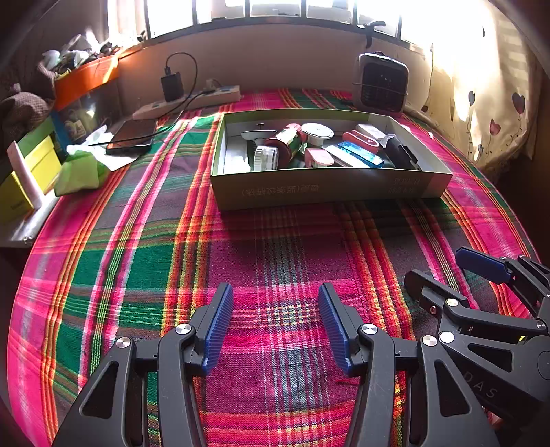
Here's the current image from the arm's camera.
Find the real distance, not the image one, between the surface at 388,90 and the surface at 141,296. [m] Close to 0.491 metres.
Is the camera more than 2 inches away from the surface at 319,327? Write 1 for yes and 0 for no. 1
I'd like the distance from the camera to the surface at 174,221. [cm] Approximately 16.5 centimetres.
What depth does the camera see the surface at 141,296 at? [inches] Close to 4.8 inches.
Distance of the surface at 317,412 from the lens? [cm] Approximately 8.0 centimetres.
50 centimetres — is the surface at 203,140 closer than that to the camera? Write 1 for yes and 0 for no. 1
